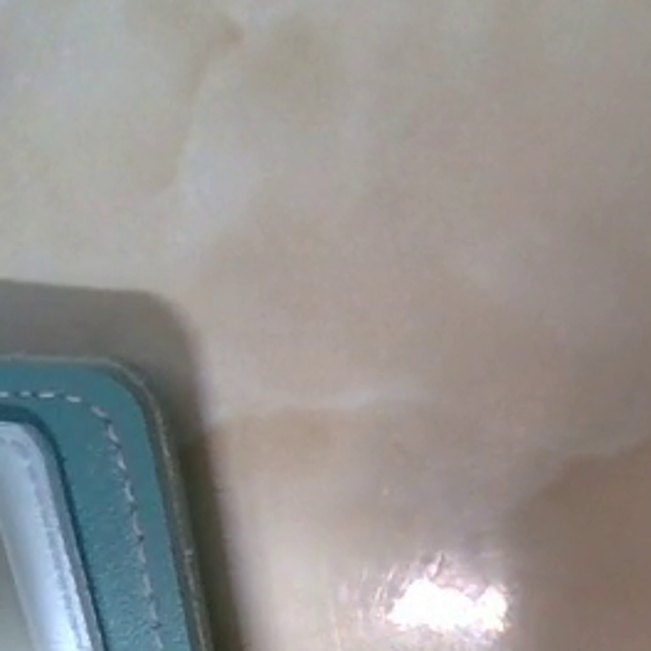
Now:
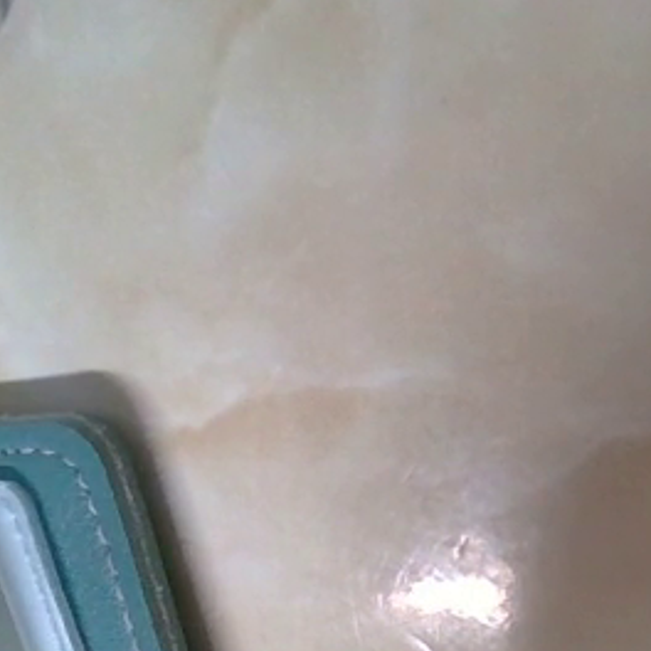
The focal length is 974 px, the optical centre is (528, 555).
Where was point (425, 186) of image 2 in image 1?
[394, 213]
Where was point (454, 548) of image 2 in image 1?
[431, 565]
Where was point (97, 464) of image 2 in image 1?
moved
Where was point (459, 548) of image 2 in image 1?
[436, 565]
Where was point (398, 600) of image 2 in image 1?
[377, 616]
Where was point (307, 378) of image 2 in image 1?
[284, 400]
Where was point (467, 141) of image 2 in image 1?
[433, 170]
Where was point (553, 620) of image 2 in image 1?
[529, 634]
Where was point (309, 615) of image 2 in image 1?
[292, 631]
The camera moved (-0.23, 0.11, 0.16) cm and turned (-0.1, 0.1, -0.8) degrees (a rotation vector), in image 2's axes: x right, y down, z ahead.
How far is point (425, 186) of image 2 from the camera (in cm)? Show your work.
In image 1: (394, 213)
Lens distortion: small
With the camera's turn undone = (394, 213) rotated by (0.1, -0.1, 0.8) degrees = (397, 209)
Disparity in x = 397 - 425 = -28 px
Pixels from centre = 397 - 528 = -131 px
Depth = (focal length * move right - pixels from centre * move ahead) / disparity = (974 * (-0.23) - (-131) * 0.16) / (-28) = (-224.02 - (-20.96)) / (-28) = -203.06 / (-28) = 7.3 cm
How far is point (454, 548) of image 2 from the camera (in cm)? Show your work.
In image 1: (431, 565)
Lens distortion: small
With the camera's turn undone = (431, 565) rotated by (0.1, -0.1, 0.8) degrees = (429, 562)
Disparity in x = 429 - 454 = -25 px
Pixels from centre = 429 - 528 = -99 px
Depth = (focal length * move right - pixels from centre * move ahead) / disparity = (974 * (-0.23) - (-99) * 0.16) / (-25) = (-224.02 - (-15.84)) / (-25) = -208.18 / (-25) = 8.3 cm
